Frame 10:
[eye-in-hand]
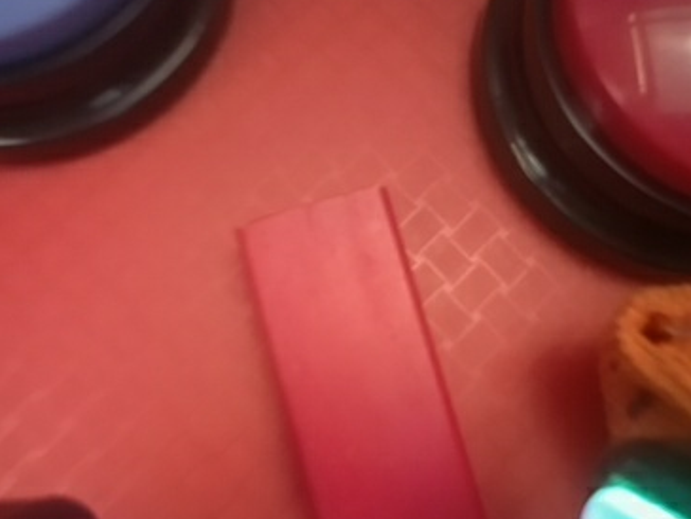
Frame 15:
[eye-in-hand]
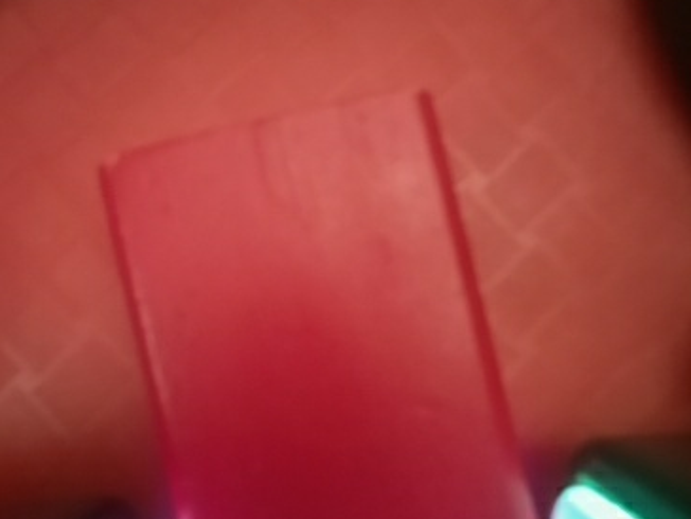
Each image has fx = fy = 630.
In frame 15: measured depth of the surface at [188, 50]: 0.072m.
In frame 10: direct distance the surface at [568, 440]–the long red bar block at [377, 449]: 0.043m.
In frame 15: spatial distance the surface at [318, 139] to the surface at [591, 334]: 0.039m.
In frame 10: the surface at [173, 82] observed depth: 0.132m.
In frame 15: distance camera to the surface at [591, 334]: 0.072m.
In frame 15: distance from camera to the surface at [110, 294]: 0.069m.
